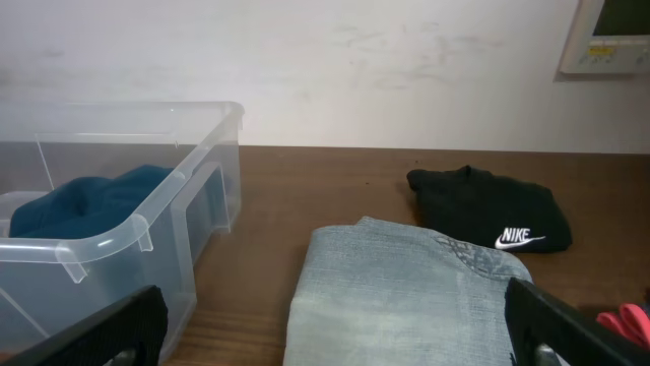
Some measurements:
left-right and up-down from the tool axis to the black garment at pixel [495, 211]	20.1 cm to the right, then 12.1 cm down.
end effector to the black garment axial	26.5 cm.
